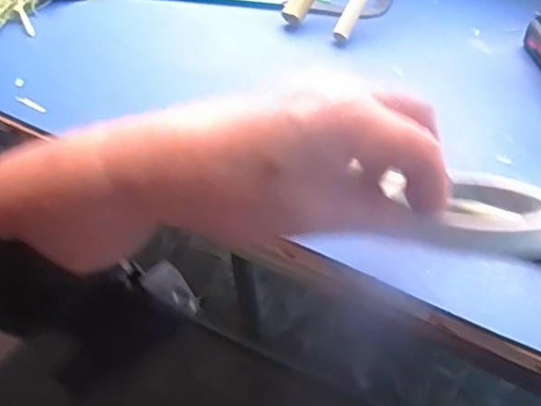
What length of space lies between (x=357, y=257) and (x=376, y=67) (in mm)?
311

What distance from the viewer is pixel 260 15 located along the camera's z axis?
706 millimetres

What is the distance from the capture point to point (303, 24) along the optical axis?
684 millimetres

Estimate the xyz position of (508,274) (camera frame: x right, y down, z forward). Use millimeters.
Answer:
(176, 53, 386)

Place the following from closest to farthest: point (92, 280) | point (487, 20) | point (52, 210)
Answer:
point (52, 210) < point (92, 280) < point (487, 20)

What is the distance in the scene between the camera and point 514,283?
15.04 inches

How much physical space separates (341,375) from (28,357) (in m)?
0.662

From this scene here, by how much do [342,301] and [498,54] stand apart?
0.815 metres

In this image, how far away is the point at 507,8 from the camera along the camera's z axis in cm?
71.1

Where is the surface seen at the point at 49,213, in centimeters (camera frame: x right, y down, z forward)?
(-8.2, 0.5, 22.9)

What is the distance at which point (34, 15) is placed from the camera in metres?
0.697

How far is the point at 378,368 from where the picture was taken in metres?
1.273

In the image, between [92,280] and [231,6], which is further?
[231,6]

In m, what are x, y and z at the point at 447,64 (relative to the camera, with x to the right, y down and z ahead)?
(0.203, -0.156, 0.615)

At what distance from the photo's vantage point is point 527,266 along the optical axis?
0.389 m

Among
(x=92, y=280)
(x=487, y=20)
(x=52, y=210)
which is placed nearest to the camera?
(x=52, y=210)

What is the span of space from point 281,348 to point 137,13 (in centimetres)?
85.1

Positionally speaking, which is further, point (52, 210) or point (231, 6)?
point (231, 6)

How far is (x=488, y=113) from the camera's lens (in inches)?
21.57

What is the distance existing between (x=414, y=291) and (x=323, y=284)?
96.6cm

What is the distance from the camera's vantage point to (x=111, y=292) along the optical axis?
10.46 inches

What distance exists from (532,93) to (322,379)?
90.9 cm
